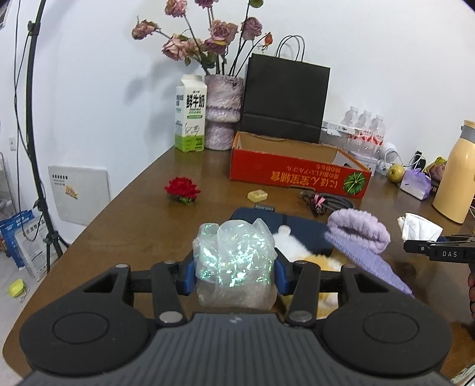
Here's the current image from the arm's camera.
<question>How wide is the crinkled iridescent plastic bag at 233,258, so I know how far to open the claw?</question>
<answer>4.4 cm</answer>
